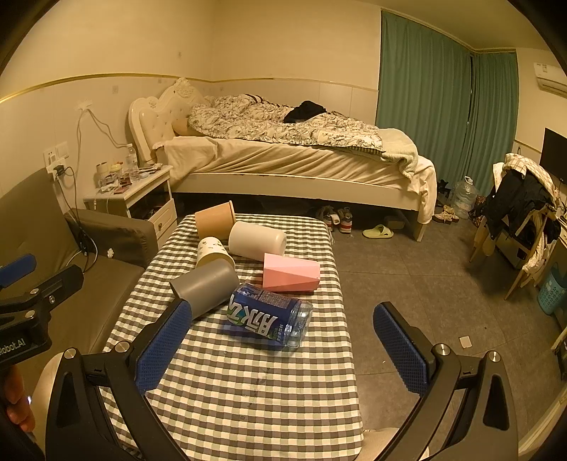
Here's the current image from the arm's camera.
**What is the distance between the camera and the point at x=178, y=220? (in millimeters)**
Roughly 1488mm

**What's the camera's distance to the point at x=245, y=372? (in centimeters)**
Roughly 25.5cm

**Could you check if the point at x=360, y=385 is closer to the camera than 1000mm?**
Yes

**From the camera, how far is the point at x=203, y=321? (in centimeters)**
Roughly 31.7cm

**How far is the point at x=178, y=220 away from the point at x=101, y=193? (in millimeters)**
Roughly 676mm

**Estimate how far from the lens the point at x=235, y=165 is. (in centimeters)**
Roughly 128.1cm

